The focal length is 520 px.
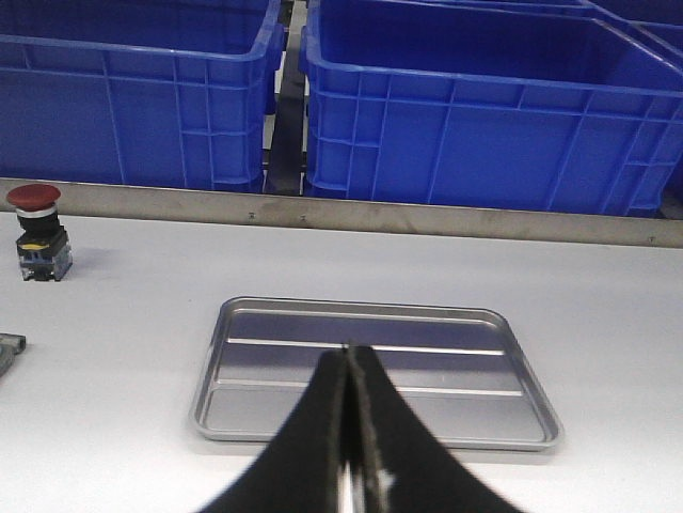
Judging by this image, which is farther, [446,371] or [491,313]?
[491,313]

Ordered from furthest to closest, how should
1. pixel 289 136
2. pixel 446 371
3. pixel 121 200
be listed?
pixel 289 136 > pixel 121 200 > pixel 446 371

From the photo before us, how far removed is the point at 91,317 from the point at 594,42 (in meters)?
0.75

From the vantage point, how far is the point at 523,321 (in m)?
0.47

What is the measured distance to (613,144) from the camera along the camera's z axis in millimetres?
557

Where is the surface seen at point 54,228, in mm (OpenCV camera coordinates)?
(-240, -14, 448)

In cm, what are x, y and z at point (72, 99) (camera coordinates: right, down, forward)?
(-25.9, -14.0, 51.5)

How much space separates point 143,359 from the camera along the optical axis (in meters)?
0.38

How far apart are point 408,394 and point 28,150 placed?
1.495 feet

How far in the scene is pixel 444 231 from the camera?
60.4cm

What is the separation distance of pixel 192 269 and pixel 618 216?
0.48 meters

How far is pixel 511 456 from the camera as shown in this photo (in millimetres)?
334

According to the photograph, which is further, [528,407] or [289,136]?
[289,136]

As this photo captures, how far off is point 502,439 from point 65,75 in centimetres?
48.6

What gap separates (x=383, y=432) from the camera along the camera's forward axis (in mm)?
79

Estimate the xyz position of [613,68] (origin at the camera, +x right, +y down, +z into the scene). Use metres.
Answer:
(0.371, -0.236, 0.715)

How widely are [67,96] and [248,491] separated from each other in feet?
1.78

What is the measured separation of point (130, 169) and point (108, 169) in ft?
0.08

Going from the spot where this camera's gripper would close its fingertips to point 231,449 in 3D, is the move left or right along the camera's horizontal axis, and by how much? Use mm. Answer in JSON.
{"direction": "left", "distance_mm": 68}

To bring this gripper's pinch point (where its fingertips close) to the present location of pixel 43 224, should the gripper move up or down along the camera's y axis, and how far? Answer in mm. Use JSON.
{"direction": "up", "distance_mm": 48}

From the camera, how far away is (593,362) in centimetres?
42.5

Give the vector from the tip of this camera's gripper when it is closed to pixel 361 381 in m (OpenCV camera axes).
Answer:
(0.001, -0.007, -0.021)

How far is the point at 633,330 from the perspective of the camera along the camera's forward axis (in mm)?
469

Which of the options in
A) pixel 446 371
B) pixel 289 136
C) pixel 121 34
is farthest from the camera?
pixel 121 34

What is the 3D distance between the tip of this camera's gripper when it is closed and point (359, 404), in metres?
0.03

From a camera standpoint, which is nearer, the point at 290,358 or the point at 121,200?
the point at 290,358

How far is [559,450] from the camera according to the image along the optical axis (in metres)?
0.34
